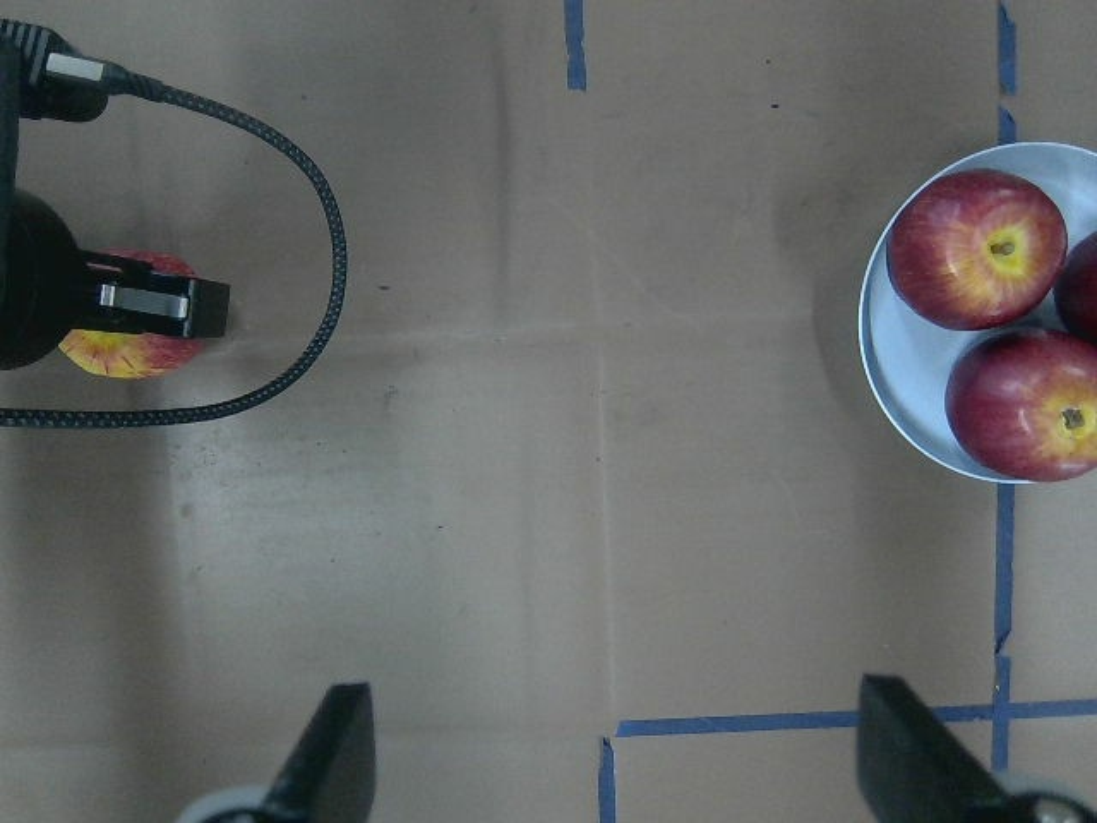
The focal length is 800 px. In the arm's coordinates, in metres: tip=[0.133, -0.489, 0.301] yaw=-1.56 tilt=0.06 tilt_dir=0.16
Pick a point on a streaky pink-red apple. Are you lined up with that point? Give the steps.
Streaky pink-red apple: pixel (977, 247)
Where the gripper would land: (582, 492)
Offset right in the image ~ 0.186 m
Offset up in the image ~ 0.123 m
Image right, in the arm's axes = (cos(yaw), sin(yaw)) = (cos(-1.56), sin(-1.56)) = (0.011, -1.000)
Image up, in the arm's axes = (-sin(yaw), cos(yaw)) = (1.000, 0.011)
Move = offset right * image right + offset up * image up = 0.186 * (0.011, -1.000) + 0.123 * (1.000, 0.011) = (0.125, -0.185) m
Goal = tip + move = (0.133, -0.489) + (0.125, -0.185) = (0.258, -0.674) m
Length of the move = sqrt(0.125**2 + (-0.185)**2) = 0.223 m
Lined up (within 0.02 m)? 0.223 >= 0.02, so no
